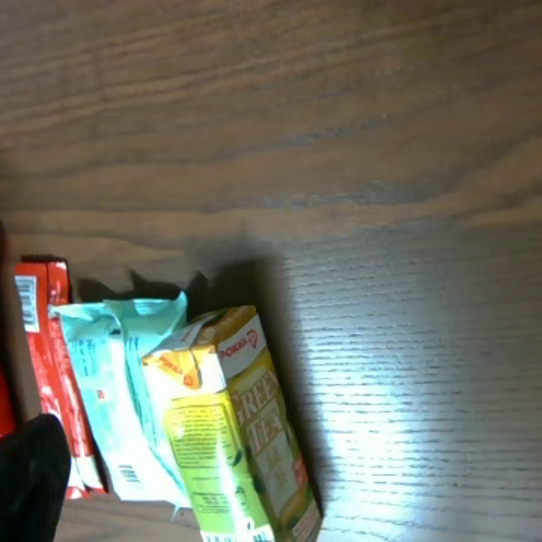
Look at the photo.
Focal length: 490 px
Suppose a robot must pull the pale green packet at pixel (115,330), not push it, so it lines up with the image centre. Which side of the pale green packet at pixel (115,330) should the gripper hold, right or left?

right

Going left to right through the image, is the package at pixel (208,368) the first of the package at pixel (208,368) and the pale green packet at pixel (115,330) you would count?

no

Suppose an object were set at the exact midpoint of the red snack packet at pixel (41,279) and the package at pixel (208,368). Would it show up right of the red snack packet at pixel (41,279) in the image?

yes

